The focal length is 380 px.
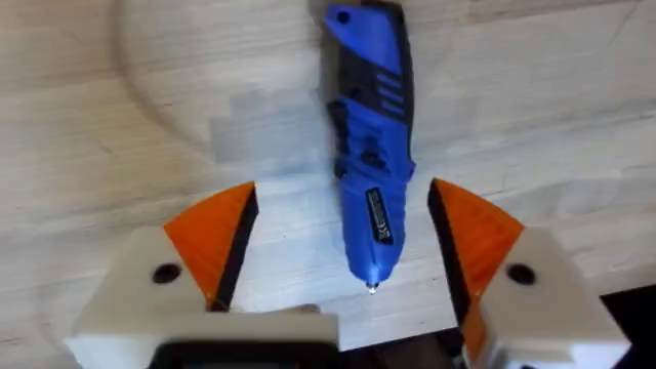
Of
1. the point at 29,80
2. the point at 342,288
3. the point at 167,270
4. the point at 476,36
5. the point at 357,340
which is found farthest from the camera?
the point at 357,340

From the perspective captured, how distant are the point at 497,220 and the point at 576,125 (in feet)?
0.794

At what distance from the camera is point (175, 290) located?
130 millimetres

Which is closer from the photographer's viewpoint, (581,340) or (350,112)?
(581,340)

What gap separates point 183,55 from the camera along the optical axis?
22.9 cm

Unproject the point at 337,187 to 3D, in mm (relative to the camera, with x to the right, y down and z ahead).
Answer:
(4, 6, 294)

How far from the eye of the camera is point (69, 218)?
263 mm

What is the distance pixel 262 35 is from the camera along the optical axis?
0.761 feet

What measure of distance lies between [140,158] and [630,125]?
0.393 m

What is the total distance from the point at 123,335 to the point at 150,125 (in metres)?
0.164

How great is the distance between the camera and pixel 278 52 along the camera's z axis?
0.782ft

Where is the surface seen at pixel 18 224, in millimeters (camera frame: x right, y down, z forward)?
(-216, 32, 258)

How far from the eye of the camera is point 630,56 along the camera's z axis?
290 mm

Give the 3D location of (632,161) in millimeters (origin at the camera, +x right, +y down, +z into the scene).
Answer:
(275, -16, 343)

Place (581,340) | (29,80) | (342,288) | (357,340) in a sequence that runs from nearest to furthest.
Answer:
(581,340) < (29,80) < (342,288) < (357,340)

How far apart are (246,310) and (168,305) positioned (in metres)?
0.230

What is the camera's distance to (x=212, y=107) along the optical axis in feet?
0.808

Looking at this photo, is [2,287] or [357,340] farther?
[357,340]

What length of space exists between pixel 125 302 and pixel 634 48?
14.58 inches

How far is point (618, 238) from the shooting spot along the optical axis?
0.391 meters

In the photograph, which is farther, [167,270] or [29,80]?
[29,80]

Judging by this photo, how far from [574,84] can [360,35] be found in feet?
0.624

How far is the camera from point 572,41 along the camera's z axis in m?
0.275
